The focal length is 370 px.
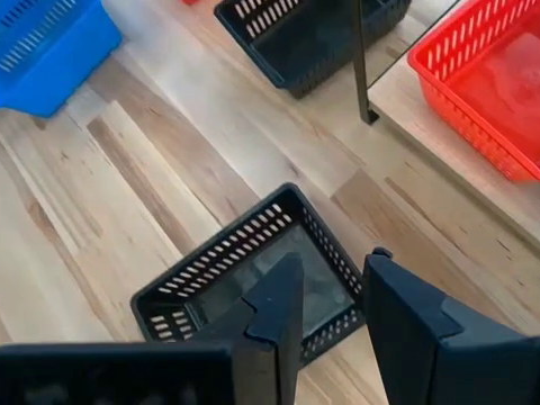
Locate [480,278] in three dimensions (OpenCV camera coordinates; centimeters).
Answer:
(16.3, 5.9, 26.8)

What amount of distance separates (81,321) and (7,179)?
7.49 inches

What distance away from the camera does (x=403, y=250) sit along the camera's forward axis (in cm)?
28.8

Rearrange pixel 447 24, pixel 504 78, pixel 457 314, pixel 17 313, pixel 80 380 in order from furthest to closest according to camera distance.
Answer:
pixel 17 313 → pixel 504 78 → pixel 447 24 → pixel 457 314 → pixel 80 380

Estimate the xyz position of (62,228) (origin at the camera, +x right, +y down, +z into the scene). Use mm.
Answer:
(-209, 27, 386)

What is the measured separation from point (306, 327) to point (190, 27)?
0.330 m

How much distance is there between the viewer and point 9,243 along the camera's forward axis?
0.400 m

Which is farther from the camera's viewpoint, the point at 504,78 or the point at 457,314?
the point at 504,78

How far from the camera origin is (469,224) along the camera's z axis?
10.97 inches

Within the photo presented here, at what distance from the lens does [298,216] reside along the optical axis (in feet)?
1.001

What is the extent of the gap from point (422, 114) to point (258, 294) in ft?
0.772

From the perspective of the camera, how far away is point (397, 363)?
7.6 cm

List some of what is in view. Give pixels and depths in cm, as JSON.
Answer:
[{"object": "black basket", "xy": [239, 282], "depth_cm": 31.8}]

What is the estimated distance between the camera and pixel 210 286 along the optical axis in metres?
0.323

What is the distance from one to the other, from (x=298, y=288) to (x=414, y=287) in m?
0.026

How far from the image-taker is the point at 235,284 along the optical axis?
1.044 feet

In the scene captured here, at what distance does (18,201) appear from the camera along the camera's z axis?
1.348 feet

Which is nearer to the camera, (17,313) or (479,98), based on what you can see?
(479,98)
